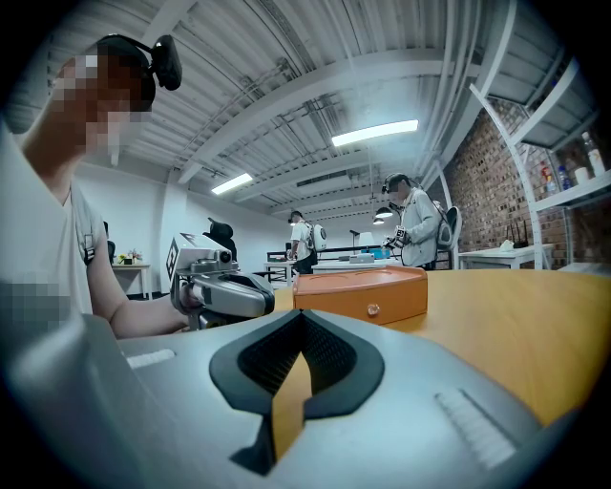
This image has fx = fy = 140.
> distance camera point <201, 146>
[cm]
Maybe 205.7 cm.
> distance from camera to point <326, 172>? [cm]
The camera is 307.2 cm from point <326, 172>.
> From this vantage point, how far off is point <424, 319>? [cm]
19.6 cm or so.
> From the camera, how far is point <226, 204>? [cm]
It's 407.2 cm away.
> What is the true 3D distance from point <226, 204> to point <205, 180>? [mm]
I get 980 mm.
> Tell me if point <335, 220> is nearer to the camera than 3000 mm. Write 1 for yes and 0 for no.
0
